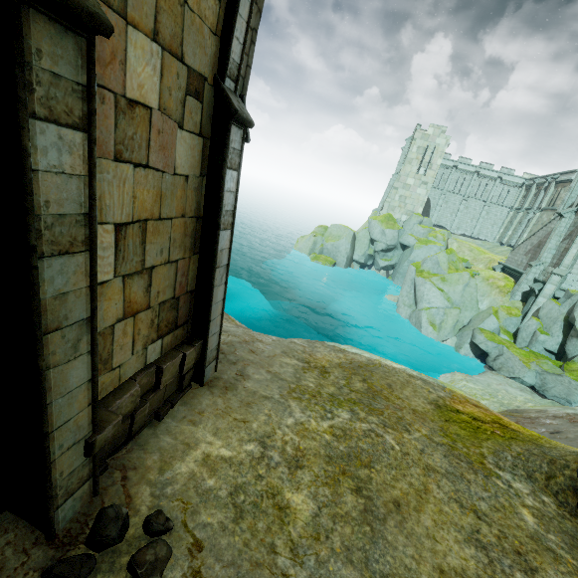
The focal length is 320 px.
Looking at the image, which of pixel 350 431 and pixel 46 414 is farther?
pixel 350 431

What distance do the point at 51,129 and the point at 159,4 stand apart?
2579mm

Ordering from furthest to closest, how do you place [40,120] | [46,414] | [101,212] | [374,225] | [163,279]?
[374,225]
[163,279]
[101,212]
[46,414]
[40,120]

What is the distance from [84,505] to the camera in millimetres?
4337

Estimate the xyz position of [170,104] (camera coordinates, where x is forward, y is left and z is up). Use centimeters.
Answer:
(467, 174, 270)

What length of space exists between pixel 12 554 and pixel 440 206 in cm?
6441

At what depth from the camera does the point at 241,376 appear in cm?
813

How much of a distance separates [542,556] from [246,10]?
433 inches

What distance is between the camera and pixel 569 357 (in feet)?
68.5

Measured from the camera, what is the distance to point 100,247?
407cm

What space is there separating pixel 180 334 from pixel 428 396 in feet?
25.4

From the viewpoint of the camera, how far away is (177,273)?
5.96 metres

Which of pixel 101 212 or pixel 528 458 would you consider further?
pixel 528 458

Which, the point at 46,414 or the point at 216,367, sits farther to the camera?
the point at 216,367

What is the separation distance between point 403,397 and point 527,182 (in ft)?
199

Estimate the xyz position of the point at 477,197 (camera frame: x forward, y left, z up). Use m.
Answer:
(56.46, -32.91, 15.97)

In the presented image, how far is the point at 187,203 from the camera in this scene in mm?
5714

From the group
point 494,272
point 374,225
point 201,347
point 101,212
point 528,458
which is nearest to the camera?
point 101,212

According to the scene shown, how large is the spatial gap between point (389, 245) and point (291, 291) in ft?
51.3

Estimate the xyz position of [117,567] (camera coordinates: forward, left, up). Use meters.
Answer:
(3.88, 2.12, -3.45)

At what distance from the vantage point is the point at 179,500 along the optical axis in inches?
191

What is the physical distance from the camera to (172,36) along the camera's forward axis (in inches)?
173

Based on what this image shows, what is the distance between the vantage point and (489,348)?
23.9 meters
